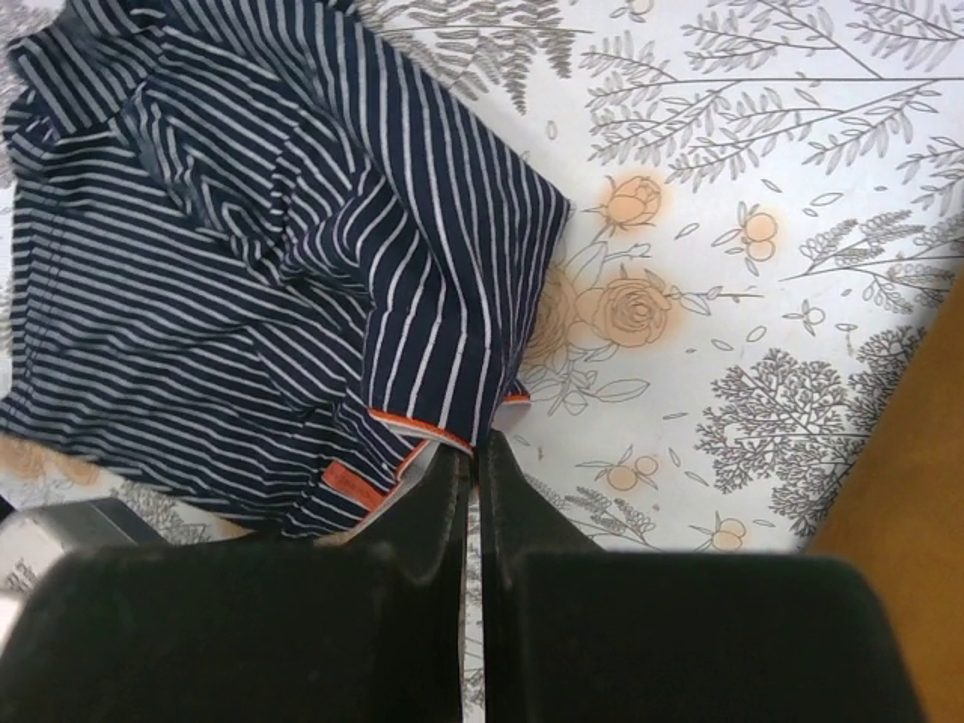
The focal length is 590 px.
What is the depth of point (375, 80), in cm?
19.5
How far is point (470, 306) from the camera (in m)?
0.164
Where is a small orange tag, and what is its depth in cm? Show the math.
Location: (339, 478)
Endpoints: (327, 469), (379, 504)
Size in the image = √((379 − 327)² + (504 − 469)²) = 63 px
Actual size ≈ 2.8 cm
Distance from the camera = focal length × actual size ÷ size in the image = 590 × 2.8 ÷ 63 = 26.2 cm
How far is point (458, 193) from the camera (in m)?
0.180
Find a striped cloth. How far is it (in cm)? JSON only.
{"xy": [282, 252], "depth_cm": 23.8}
